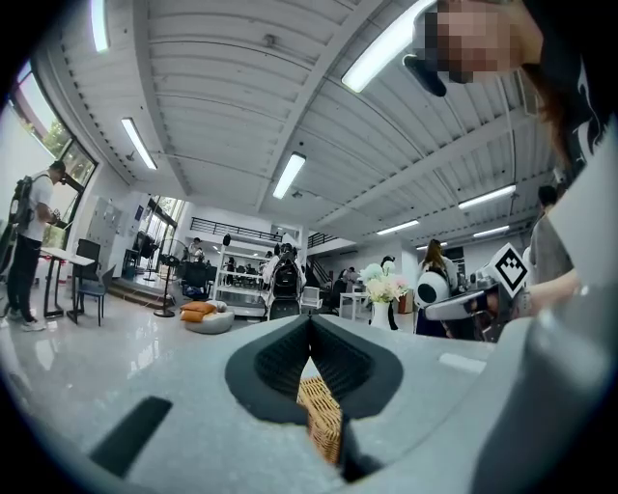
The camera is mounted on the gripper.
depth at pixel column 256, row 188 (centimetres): 309.4
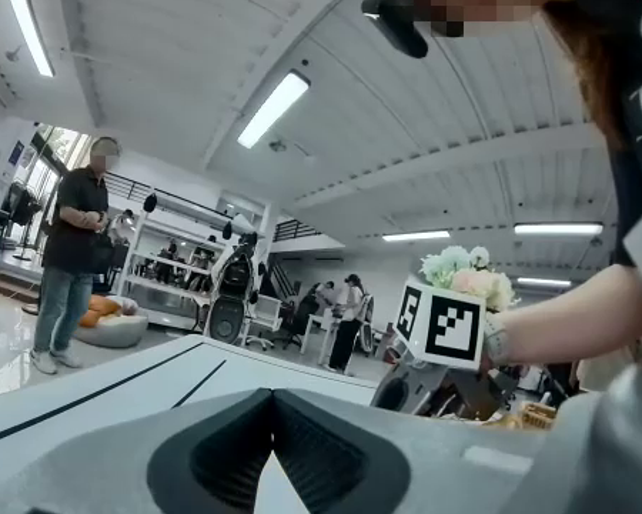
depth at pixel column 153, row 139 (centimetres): 266.3
